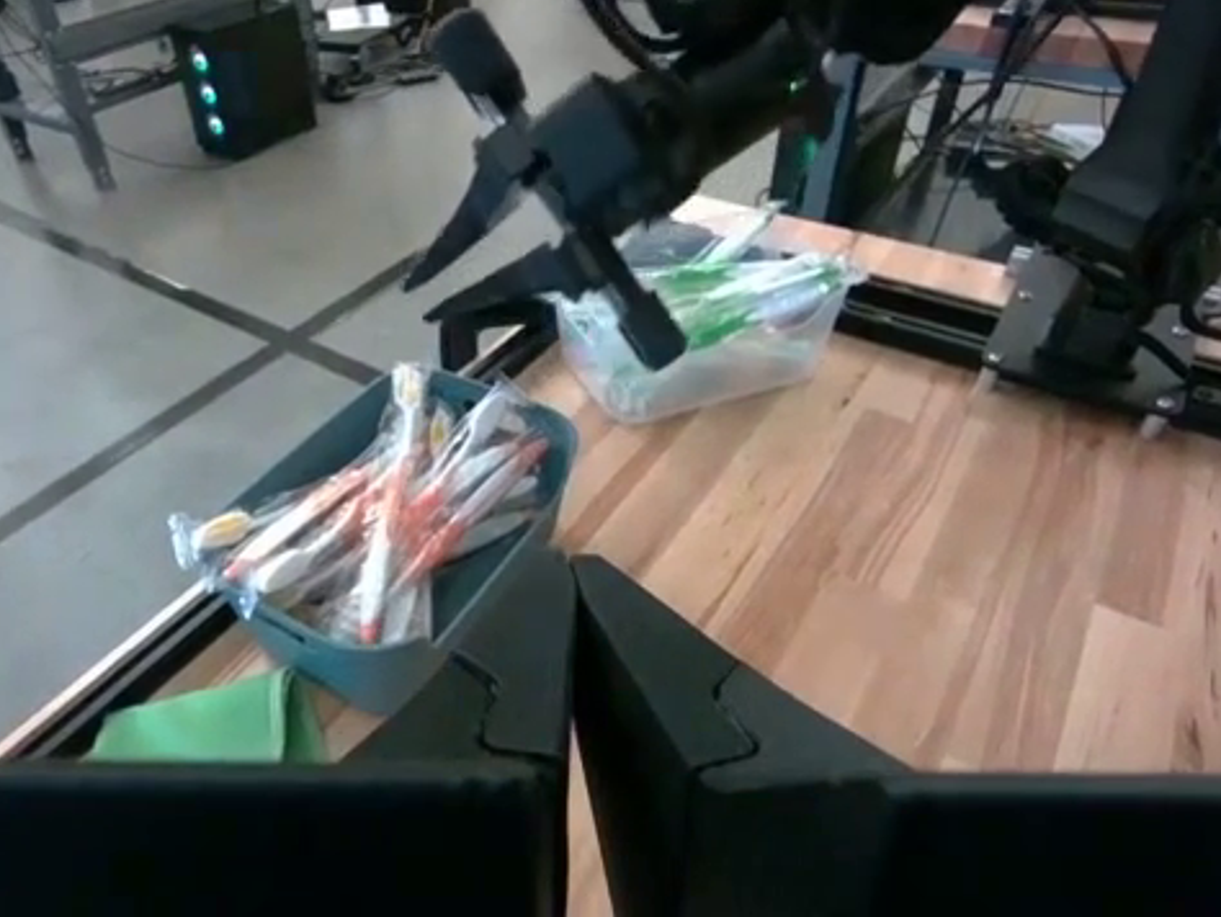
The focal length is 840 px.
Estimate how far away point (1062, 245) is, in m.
0.584
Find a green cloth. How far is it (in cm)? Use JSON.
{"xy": [246, 722], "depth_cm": 43.7}
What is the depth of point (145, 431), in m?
2.160
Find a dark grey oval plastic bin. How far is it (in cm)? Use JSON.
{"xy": [372, 673], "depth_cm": 41.8}
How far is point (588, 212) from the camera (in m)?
0.383
